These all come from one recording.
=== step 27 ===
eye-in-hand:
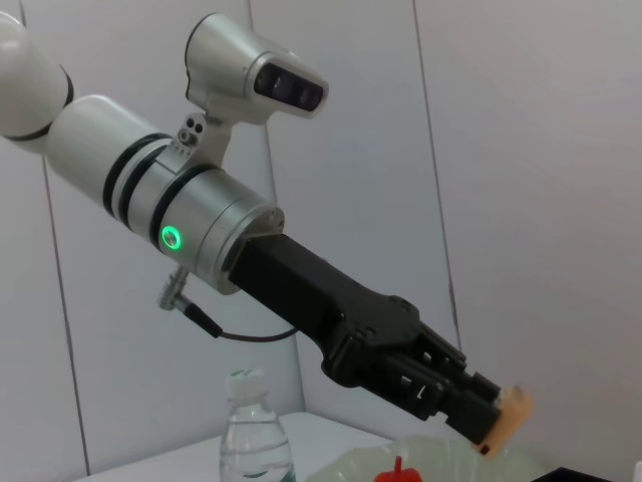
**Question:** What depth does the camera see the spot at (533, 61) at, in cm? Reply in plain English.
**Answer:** 57.1 cm or so.

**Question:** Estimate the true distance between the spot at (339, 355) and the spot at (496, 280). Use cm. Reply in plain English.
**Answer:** Close to 35.9 cm.

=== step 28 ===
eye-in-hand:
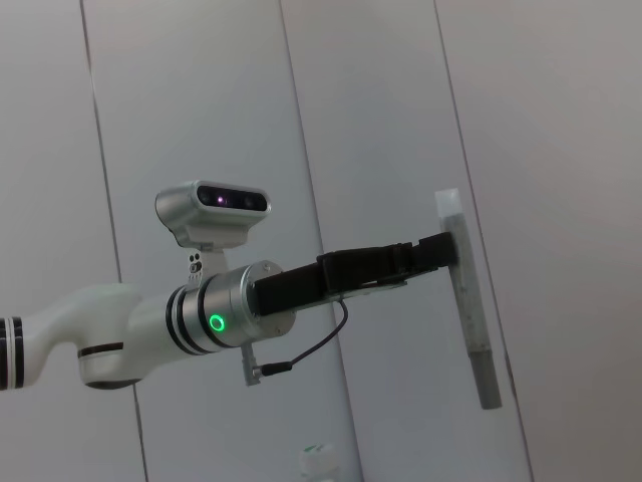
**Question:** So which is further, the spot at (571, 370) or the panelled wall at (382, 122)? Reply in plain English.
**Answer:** The panelled wall at (382, 122) is farther.

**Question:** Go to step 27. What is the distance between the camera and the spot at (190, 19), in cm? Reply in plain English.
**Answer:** 97.3 cm or so.

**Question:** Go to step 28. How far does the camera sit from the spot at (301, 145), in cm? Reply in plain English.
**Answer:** Close to 111.1 cm.

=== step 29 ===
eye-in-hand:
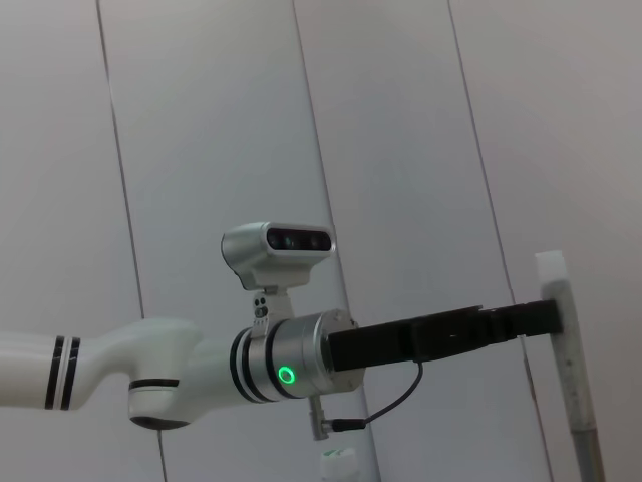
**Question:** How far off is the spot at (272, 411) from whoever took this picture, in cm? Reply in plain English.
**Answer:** 98.3 cm or so.

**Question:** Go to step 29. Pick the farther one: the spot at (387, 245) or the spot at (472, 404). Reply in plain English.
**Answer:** The farther one is the spot at (387, 245).

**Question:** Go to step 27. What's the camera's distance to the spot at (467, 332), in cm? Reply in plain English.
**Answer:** Close to 68.0 cm.

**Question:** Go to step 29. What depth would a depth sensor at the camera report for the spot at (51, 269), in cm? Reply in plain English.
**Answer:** Depth: 86.1 cm.

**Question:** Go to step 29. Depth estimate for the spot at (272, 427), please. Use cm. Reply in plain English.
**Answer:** Estimated at 97.8 cm.

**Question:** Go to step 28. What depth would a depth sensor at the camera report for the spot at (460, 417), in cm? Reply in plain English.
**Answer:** About 79.6 cm.

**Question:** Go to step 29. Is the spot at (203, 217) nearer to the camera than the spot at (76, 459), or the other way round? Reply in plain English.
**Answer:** Closer: the spot at (76, 459)

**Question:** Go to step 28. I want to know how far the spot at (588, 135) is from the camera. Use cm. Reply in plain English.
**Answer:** 59.5 cm from the camera.

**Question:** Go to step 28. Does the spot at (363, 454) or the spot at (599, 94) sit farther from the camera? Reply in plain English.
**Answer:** I think the spot at (363, 454).

